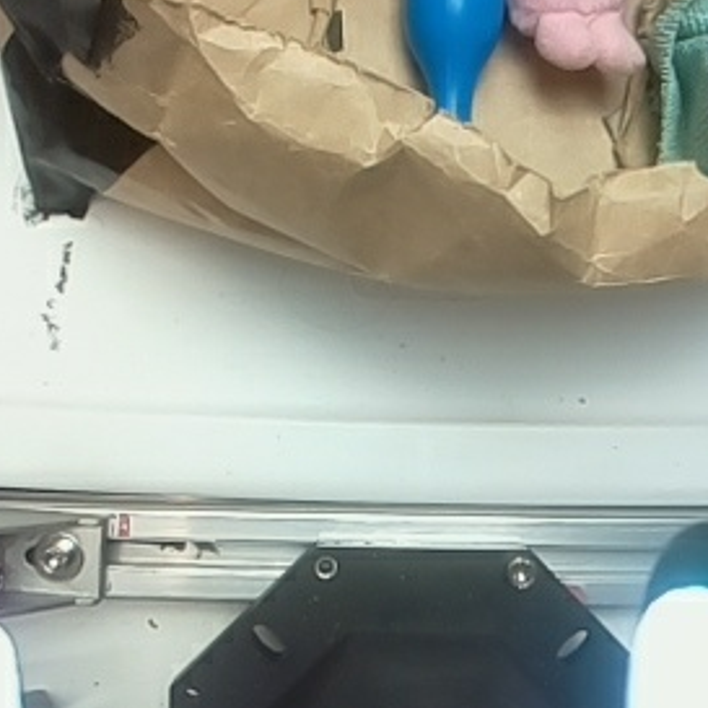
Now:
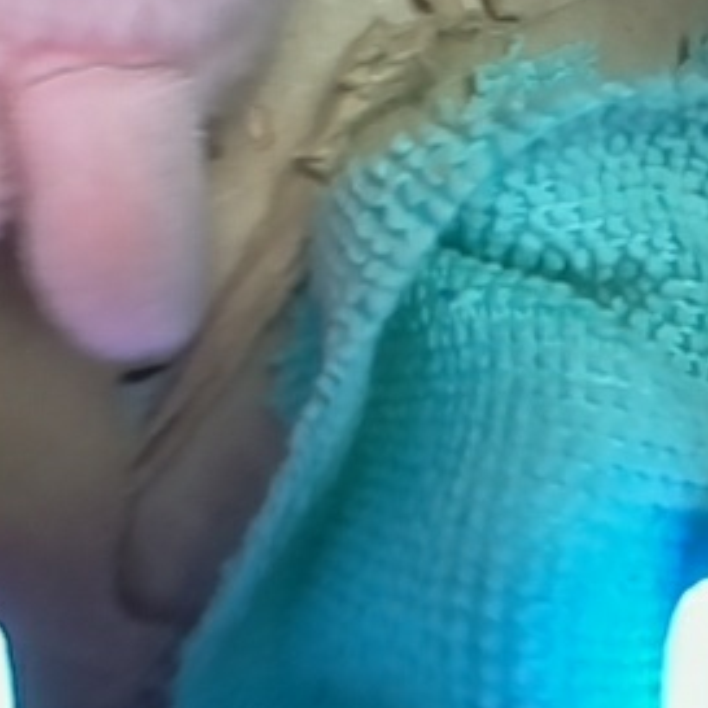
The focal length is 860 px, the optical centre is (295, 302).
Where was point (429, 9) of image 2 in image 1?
out of view
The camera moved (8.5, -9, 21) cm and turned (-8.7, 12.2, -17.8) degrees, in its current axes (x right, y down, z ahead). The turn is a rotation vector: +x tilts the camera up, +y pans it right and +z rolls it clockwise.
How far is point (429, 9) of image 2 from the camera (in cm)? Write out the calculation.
Same point in image 1: out of view, so can't triangulate
Depth by eye ≈ 8.4 cm
